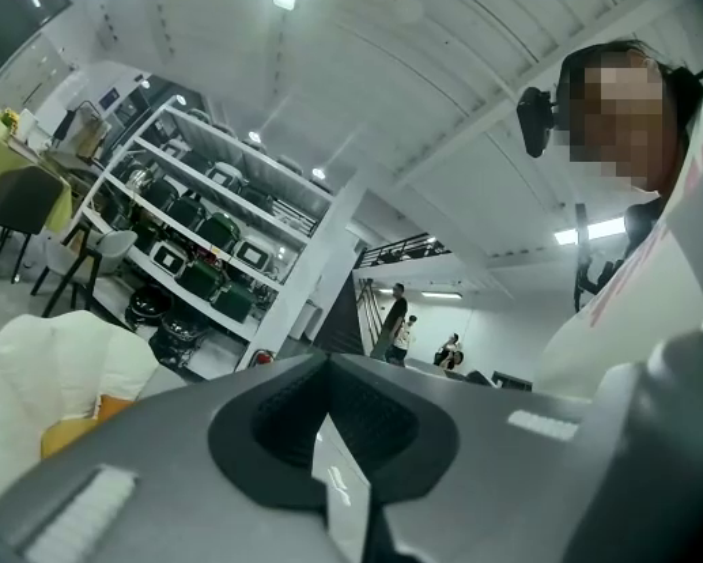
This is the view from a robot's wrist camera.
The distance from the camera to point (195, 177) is 4.0 ft.
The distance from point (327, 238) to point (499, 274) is 9.8 ft.
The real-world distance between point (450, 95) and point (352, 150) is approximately 4.3 ft.
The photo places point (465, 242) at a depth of 9.6 ft.
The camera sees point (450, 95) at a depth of 4.0 ft.
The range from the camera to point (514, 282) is 10.4 ft.
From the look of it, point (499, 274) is 10.4 ft from the camera.
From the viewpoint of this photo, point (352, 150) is 7.3 ft away.
